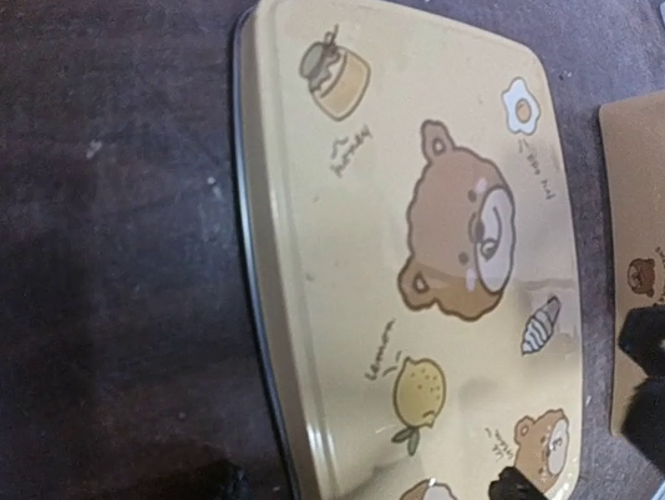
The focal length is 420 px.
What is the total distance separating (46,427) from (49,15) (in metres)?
0.096

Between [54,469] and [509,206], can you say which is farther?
[509,206]

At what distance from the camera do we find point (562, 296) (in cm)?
13.7

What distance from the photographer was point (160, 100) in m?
0.090

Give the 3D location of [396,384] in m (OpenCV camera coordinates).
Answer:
(0.016, 0.034, 0.103)

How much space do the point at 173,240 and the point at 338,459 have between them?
2.55 inches

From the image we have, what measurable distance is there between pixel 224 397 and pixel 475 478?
0.085 metres

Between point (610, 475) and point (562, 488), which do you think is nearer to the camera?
point (562, 488)

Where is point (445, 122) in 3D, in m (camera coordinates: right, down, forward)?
(0.032, -0.037, 0.114)

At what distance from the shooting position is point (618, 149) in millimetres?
171

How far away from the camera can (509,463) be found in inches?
4.89

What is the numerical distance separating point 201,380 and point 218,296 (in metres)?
0.020

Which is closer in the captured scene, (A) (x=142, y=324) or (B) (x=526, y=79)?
(A) (x=142, y=324)

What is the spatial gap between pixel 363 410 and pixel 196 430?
1.62 inches

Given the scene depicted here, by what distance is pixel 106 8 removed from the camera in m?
0.083

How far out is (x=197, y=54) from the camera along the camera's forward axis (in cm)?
9.4

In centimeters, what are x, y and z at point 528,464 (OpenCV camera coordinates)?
(7.1, 7.9, 12.9)

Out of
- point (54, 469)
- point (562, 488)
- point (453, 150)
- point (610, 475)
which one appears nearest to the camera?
point (54, 469)

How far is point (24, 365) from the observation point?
7.3cm

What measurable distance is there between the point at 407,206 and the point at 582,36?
0.176m

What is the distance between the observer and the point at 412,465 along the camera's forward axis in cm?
10.5

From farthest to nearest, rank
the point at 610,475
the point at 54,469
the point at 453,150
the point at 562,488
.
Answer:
the point at 610,475
the point at 562,488
the point at 453,150
the point at 54,469

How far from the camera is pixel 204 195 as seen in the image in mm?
95
